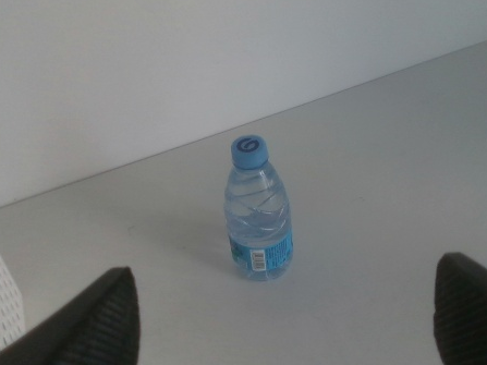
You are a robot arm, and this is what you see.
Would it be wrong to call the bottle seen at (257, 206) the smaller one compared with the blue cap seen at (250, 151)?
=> yes
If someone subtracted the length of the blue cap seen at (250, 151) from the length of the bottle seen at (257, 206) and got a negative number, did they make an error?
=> yes
